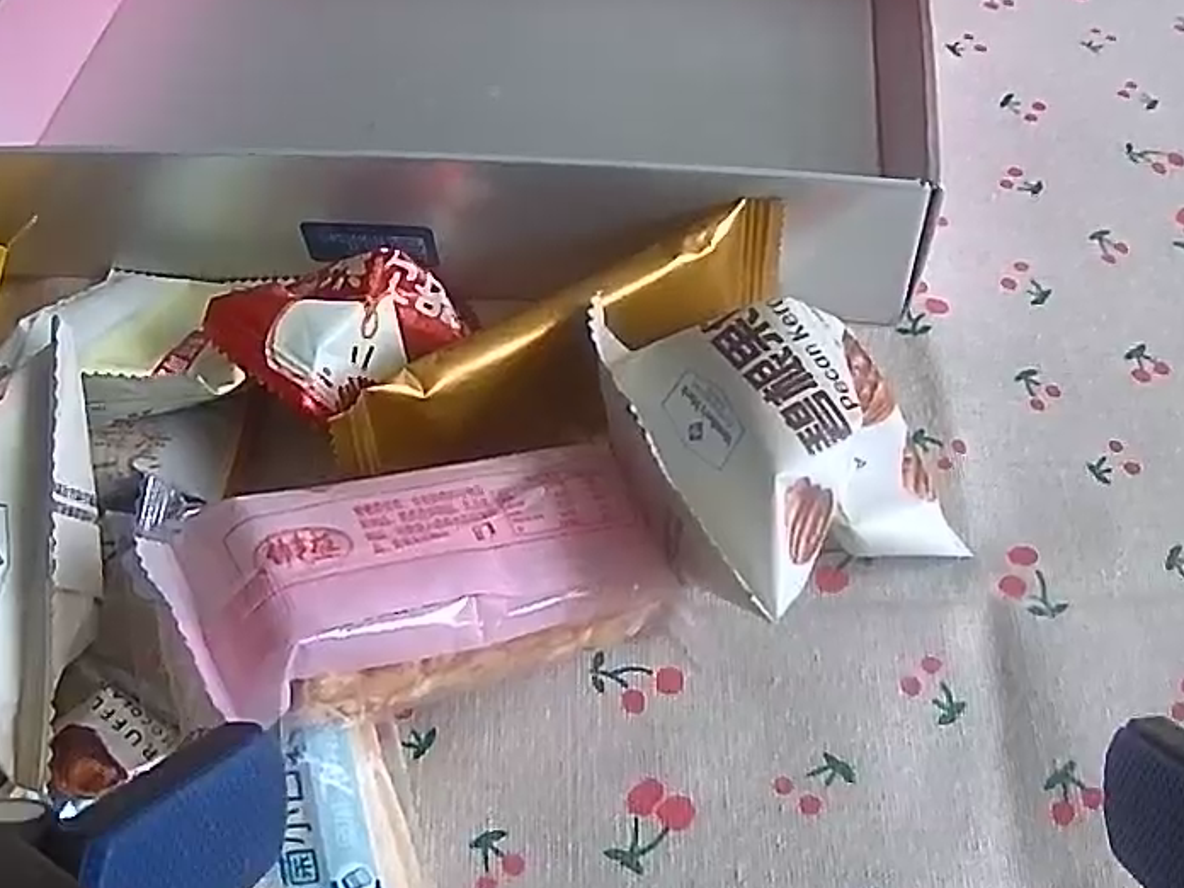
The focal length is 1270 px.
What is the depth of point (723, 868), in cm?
21.1
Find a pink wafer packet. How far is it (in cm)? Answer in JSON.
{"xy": [359, 597], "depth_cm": 19.0}
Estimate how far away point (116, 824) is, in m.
0.09
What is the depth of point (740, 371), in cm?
22.1
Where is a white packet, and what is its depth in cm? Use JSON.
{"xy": [774, 436], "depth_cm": 21.3}
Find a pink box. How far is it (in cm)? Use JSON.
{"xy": [511, 14], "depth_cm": 35.8}
